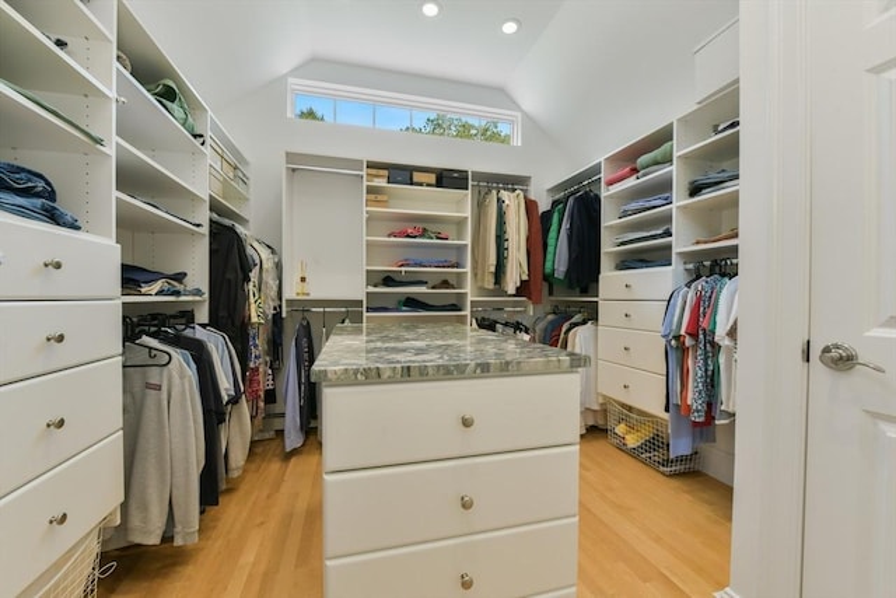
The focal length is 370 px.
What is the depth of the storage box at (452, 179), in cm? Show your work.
Endpoints: (436, 178), (469, 180)
Physical size: about 26.9 cm
Size in the image = sqrt((469 - 436)^2 + (180 - 178)^2) = 33 px
Distance from the camera = focal length * physical size / size in the image = 370 * 26.9 / 33 = 301.6 cm
